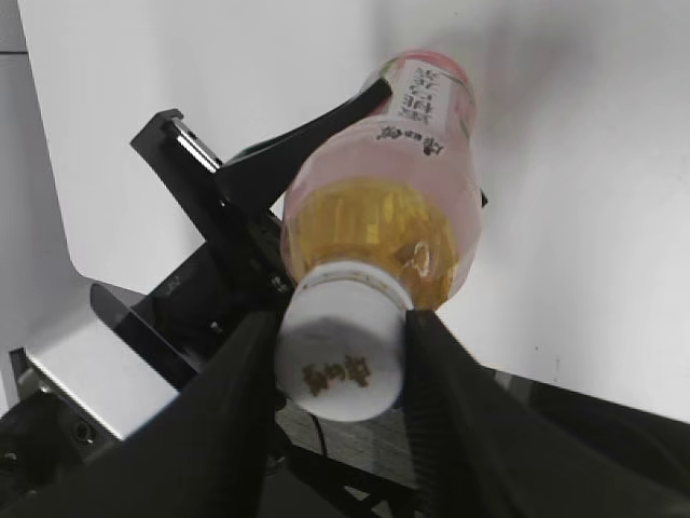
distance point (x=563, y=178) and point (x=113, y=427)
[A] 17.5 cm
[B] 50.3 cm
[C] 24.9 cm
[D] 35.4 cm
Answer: C
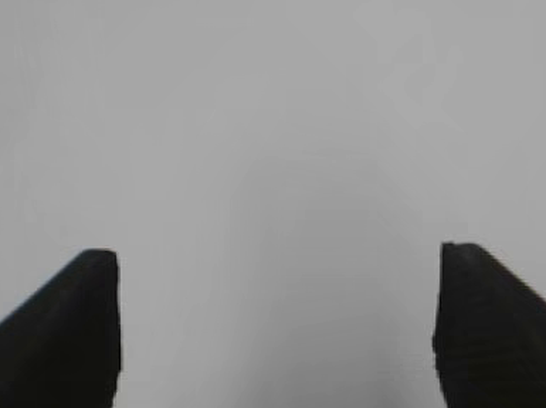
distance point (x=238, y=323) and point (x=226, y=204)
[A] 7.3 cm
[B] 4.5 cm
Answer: A
